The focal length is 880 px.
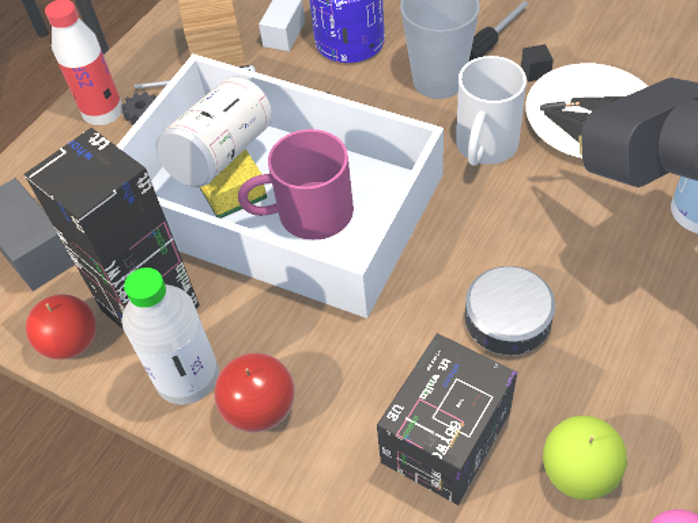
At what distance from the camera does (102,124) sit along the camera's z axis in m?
1.042

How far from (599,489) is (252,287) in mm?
392

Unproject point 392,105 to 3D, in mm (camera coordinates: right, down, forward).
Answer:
(52, -184, 1032)

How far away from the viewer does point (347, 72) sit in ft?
3.506

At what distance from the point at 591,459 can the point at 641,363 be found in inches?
6.10

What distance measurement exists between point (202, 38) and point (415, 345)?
0.464 m

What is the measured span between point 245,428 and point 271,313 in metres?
0.142

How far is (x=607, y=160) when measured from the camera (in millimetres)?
725

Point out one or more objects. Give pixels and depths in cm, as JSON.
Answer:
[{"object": "screwdriver", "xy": [491, 34], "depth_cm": 105.8}, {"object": "block", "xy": [22, 232], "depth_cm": 88.7}, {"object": "cup", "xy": [438, 46], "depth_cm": 95.5}, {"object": "bottle", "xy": [169, 338], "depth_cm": 73.6}]

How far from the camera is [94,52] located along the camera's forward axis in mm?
972

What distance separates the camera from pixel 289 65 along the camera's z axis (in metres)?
1.082

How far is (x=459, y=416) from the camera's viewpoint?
0.709 metres

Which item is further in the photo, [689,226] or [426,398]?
[689,226]

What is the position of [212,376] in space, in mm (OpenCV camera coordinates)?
(-125, 107, 822)

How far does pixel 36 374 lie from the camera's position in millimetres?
855

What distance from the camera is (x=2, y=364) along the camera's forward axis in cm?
86.5
